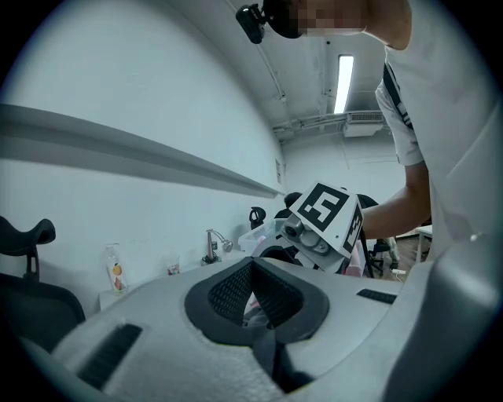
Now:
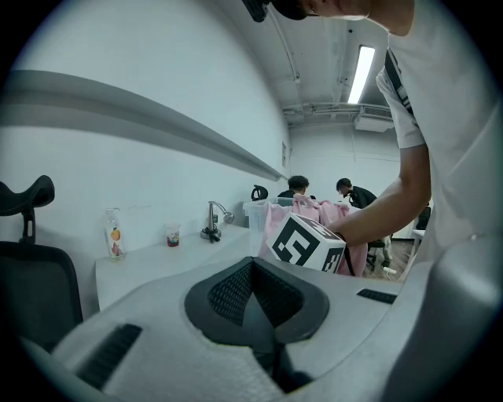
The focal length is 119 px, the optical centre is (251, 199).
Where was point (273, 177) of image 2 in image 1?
[269, 195]
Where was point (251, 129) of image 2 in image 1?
[243, 153]
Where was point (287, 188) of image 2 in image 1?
[284, 207]
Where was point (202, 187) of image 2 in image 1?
[199, 215]
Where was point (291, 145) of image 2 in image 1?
[284, 161]
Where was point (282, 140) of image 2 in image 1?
[275, 157]
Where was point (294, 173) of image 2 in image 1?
[290, 188]
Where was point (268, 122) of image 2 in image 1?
[259, 143]
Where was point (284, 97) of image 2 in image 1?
[273, 116]
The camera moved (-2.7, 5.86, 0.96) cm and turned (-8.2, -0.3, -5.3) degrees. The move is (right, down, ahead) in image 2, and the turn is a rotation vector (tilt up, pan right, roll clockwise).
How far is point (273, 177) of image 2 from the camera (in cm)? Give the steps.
In image 1: (269, 195)
Lens distortion: small
With the camera's turn undone = (269, 195) rotated by (8.2, 0.3, 5.3) degrees = (271, 180)
Shift in y = 180 − 177 = 3 px, too small to triangulate
Estimated depth ≈ 242.4 cm
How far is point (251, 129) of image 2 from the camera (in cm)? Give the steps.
In image 1: (243, 153)
Lens distortion: too large to triangulate
Estimated depth ≈ 117.8 cm
